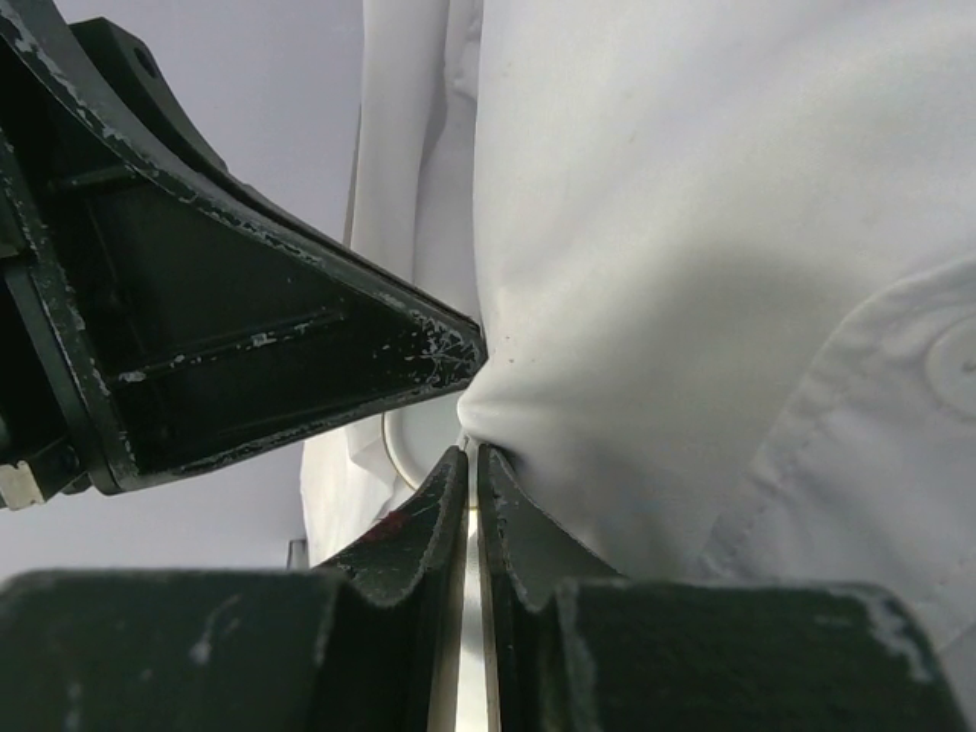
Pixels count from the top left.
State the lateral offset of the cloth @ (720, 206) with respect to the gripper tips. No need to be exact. Probably 4 centimetres to the right.
